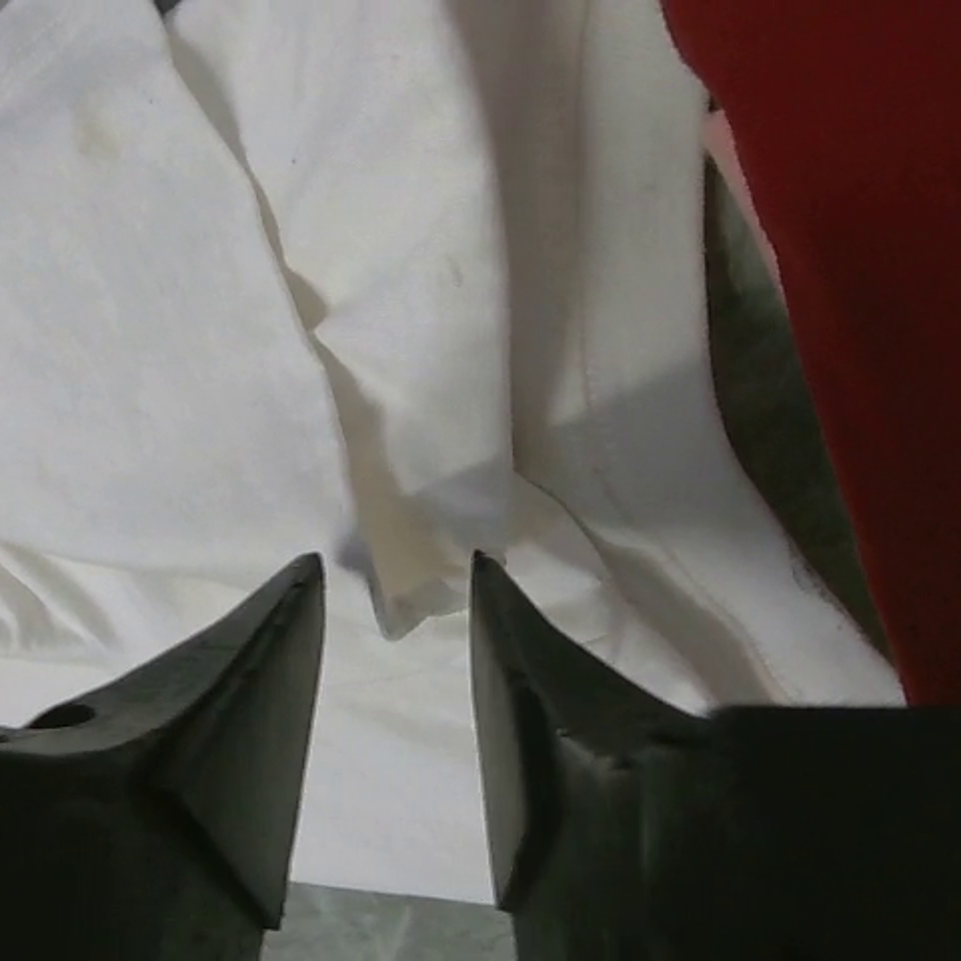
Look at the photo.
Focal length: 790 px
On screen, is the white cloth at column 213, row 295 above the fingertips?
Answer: Yes.
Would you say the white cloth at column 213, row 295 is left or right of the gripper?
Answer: Left.
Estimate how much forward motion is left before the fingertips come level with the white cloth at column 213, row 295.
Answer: 5.9 centimeters.
